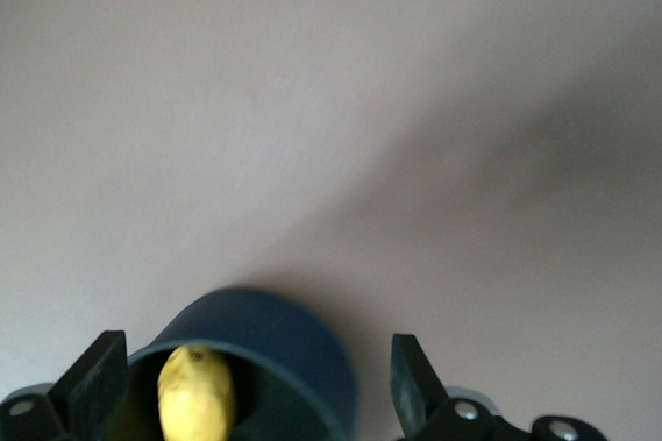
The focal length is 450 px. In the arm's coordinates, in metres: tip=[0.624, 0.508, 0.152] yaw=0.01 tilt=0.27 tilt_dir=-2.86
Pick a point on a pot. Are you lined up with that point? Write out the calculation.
Pot: at (301, 345)
Going straight down, the gripper lands at: (332, 224)
Error right in the image ≈ -0.012 m
Error up in the image ≈ -0.069 m
Image right, in the arm's axes = (cos(yaw), sin(yaw)) = (cos(0.01), sin(0.01)) = (1.000, 0.010)
Image up, in the arm's axes = (-sin(yaw), cos(yaw)) = (-0.010, 1.000)
Move = error right · image right + error up · image up = -0.012 · (1.000, 0.010) + (-0.069) · (-0.010, 1.000) = (-0.011, -0.069) m
Goal = tip + move = (0.624, 0.508) + (-0.011, -0.069) = (0.613, 0.439) m
Length of the move = √((-0.011)² + (-0.069)²) = 0.070 m
Lined up (within 0.02 m)? 0.070 ≥ 0.02, so no
